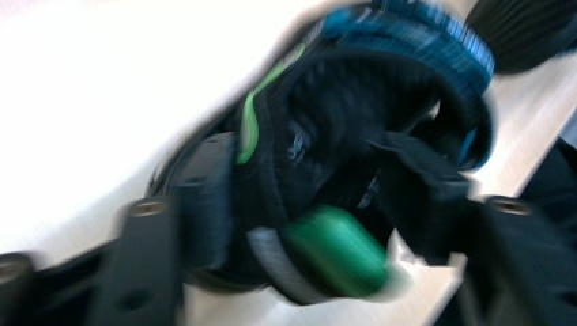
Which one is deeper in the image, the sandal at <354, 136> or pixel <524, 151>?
pixel <524, 151>
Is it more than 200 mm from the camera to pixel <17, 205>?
Nope.
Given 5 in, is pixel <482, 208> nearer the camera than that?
Yep.
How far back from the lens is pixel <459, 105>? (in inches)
4.7
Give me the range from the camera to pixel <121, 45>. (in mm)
139
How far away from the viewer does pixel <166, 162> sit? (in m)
0.134
